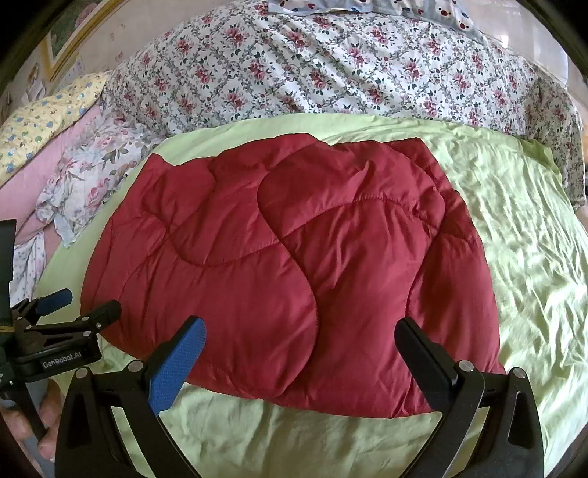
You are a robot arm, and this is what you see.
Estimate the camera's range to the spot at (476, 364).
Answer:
10.2 centimetres.
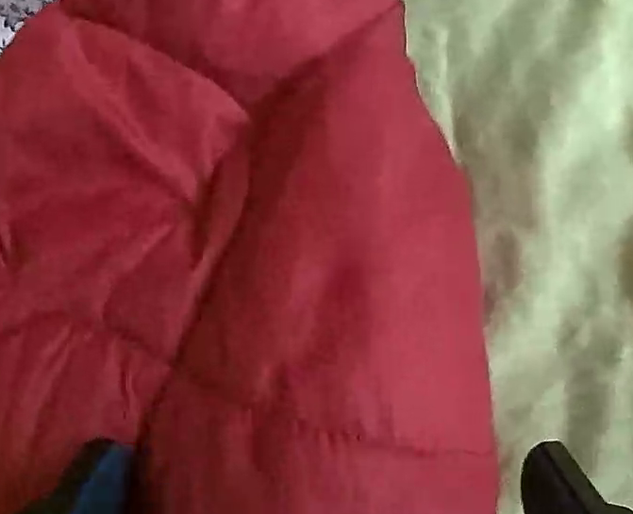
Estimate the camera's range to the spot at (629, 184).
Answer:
14.1 centimetres.
